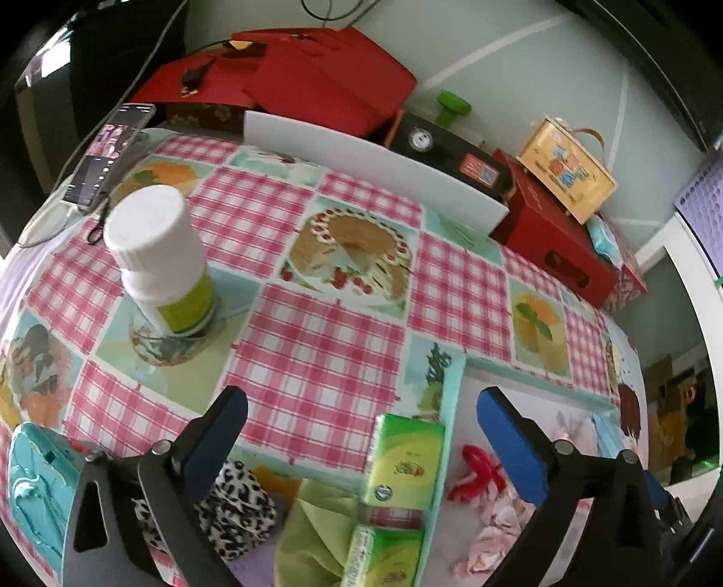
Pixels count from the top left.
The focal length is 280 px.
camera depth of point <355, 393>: 197 millimeters
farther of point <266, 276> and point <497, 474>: point <266, 276>
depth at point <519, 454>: 69 millimeters
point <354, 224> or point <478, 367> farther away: point <354, 224>
